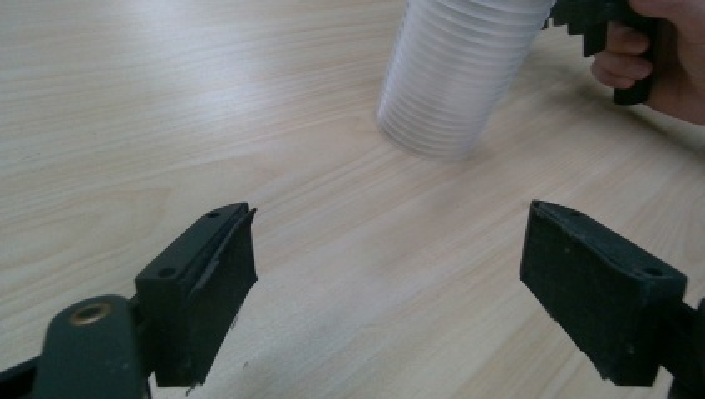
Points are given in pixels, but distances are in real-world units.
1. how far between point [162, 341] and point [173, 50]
24.1 centimetres
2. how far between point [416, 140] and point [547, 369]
13.4 centimetres
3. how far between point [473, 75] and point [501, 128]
9.3 centimetres
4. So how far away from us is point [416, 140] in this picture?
21.7 centimetres
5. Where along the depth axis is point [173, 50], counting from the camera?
24.9 centimetres
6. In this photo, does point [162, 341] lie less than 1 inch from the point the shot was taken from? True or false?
false
